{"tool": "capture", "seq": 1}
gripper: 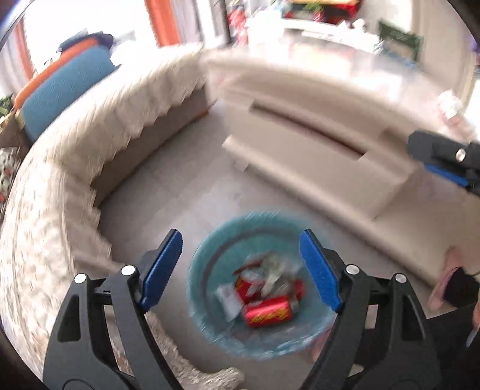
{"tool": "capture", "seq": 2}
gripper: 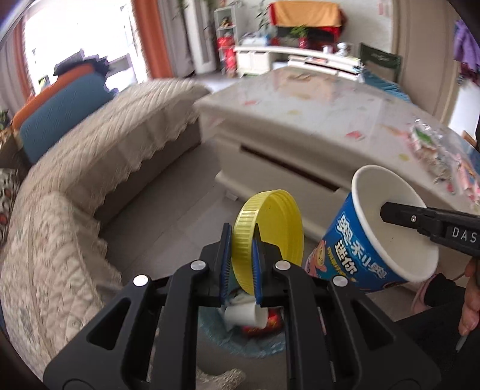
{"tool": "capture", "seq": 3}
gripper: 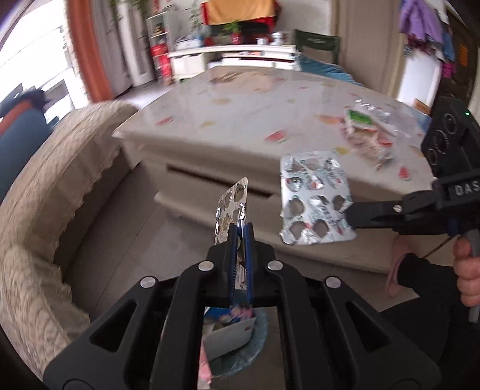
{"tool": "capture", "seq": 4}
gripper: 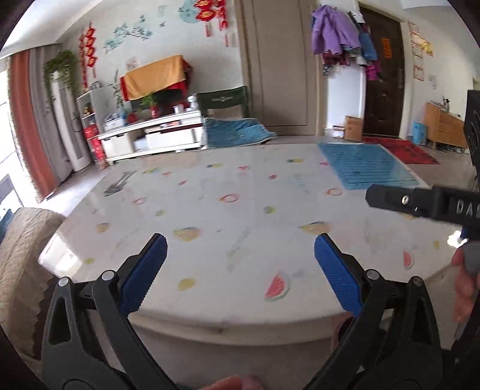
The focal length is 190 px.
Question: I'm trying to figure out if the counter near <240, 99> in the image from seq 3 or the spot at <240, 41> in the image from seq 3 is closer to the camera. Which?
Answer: the counter near <240, 99> in the image from seq 3

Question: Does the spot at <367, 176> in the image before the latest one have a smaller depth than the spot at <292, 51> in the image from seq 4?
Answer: yes

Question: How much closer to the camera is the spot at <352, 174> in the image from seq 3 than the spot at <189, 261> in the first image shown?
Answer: 273 millimeters

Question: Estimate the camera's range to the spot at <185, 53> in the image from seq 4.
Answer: ~1703 millimeters

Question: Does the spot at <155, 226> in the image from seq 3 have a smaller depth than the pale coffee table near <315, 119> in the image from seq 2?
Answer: no

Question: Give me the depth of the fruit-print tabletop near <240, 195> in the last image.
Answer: ~493 millimeters

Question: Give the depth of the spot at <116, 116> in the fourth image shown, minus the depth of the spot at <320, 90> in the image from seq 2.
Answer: 1432 millimeters

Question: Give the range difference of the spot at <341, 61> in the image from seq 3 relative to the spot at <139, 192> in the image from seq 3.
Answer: ~730 millimeters

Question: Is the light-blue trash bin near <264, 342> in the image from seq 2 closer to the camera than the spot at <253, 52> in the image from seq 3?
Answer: yes

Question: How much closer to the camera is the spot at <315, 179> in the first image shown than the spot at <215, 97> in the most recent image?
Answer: 761 millimeters

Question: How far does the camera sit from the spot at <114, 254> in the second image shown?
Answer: ~658 millimeters

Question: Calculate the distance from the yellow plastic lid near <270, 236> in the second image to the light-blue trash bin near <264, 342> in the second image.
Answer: ~335 millimeters

